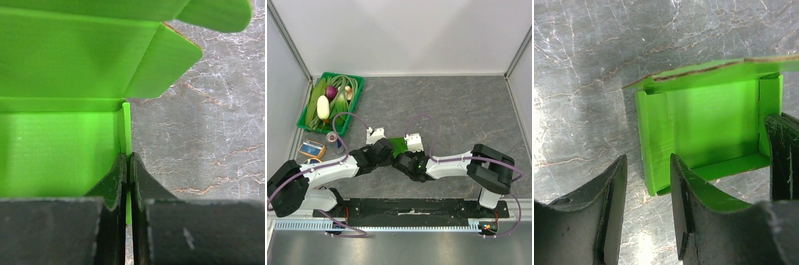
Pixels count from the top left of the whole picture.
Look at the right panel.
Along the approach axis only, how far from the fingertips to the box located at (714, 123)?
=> 5.3 cm.
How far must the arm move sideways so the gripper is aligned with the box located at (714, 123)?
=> Right: 6.1 cm.
